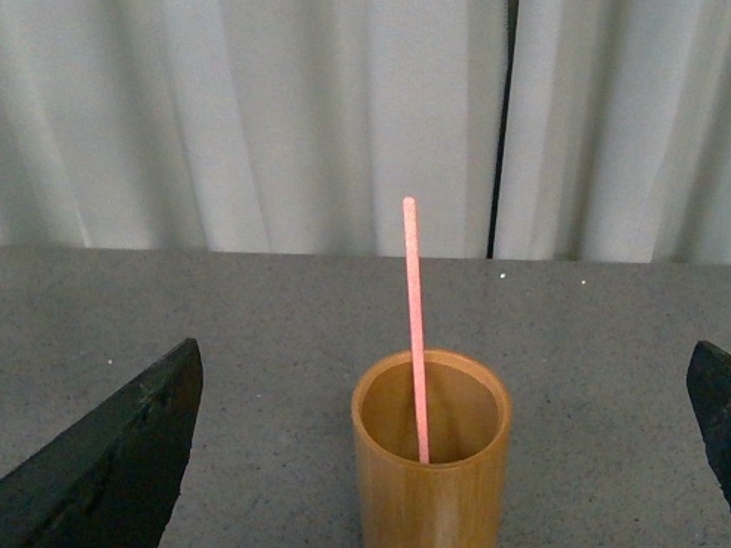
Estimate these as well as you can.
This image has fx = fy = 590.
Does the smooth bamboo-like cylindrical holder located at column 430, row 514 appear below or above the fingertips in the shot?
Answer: Below.
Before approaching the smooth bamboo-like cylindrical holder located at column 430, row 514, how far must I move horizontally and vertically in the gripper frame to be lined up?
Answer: Right 1.3 centimeters, down 18.9 centimeters.
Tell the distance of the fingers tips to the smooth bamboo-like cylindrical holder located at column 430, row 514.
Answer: About 21.2 centimeters.
